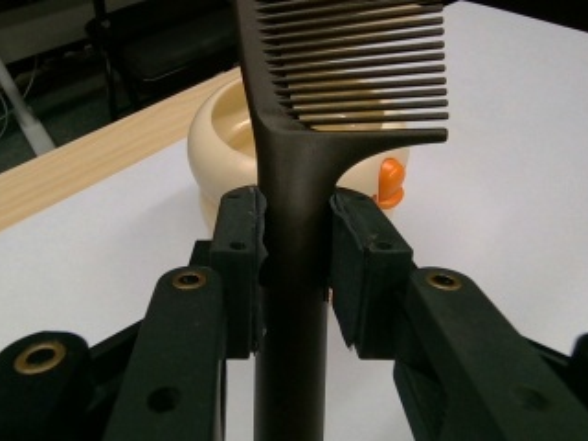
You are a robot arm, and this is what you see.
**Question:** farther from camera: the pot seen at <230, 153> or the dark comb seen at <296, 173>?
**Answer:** the pot

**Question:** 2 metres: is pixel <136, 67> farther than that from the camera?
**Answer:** nope

